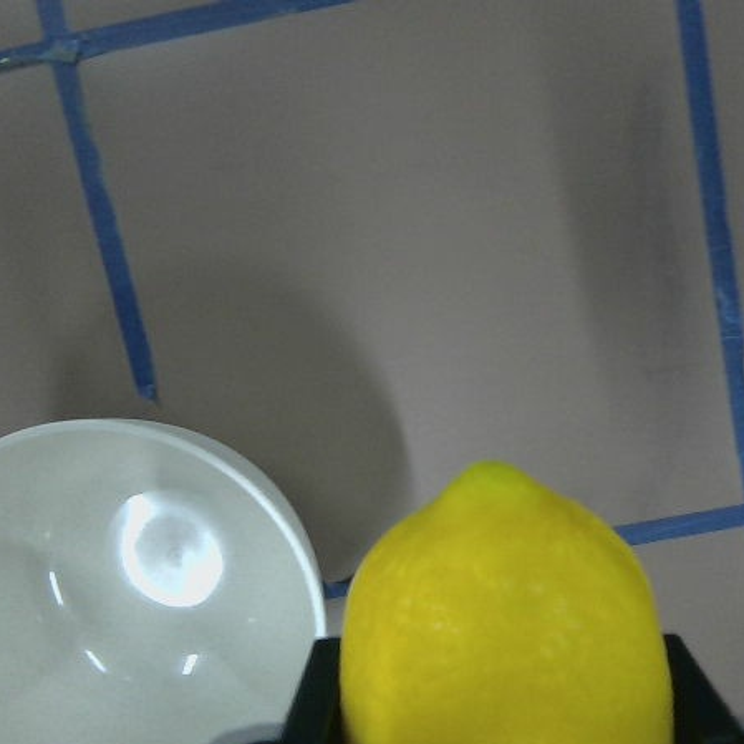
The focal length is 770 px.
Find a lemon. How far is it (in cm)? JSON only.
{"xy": [506, 671], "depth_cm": 12.3}
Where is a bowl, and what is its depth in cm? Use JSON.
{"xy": [115, 597], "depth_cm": 33.8}
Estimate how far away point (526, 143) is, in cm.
30.2
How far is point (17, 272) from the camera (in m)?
0.315
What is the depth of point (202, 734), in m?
0.322
